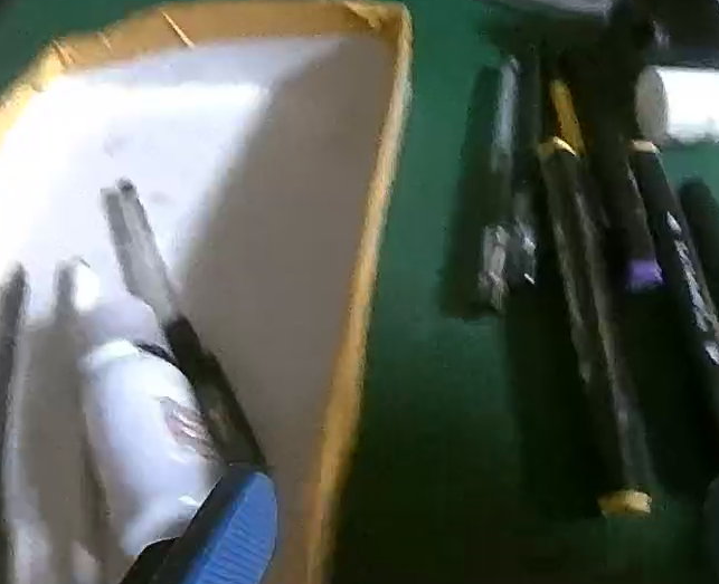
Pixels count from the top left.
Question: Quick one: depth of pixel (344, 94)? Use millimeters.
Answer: Maybe 304 millimeters.

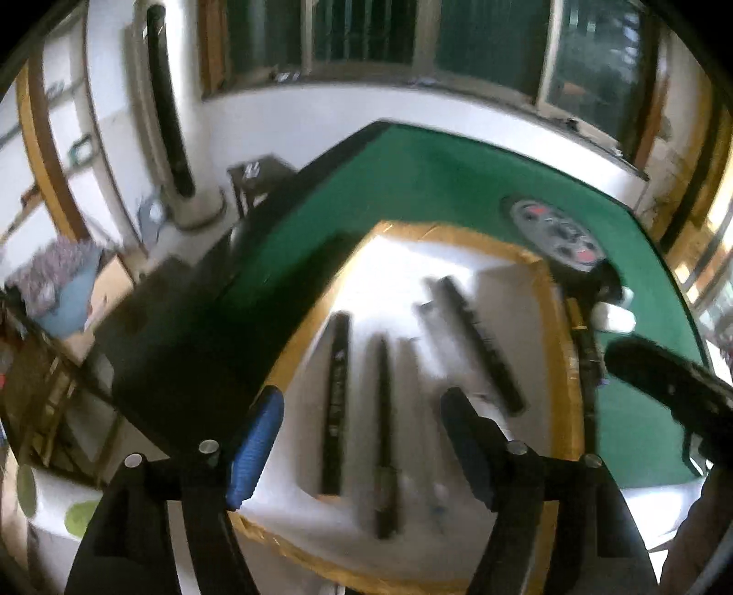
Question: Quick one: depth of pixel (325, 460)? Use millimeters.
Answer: Maybe 152 millimeters.

